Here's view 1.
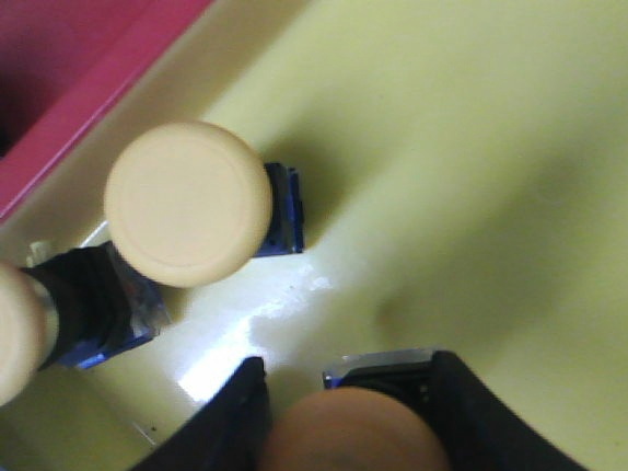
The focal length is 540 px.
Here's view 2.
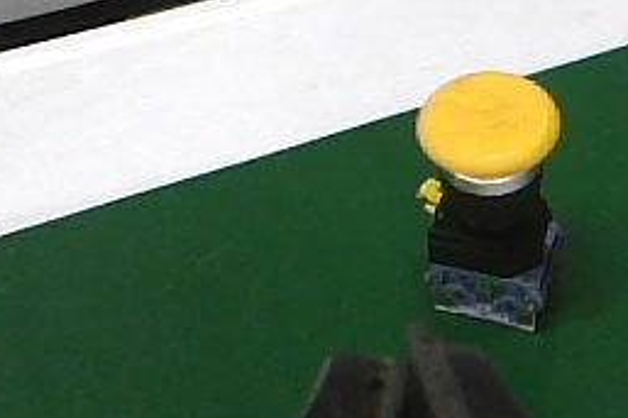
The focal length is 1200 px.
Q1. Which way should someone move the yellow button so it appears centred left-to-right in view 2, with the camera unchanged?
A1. left

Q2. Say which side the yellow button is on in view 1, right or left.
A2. left

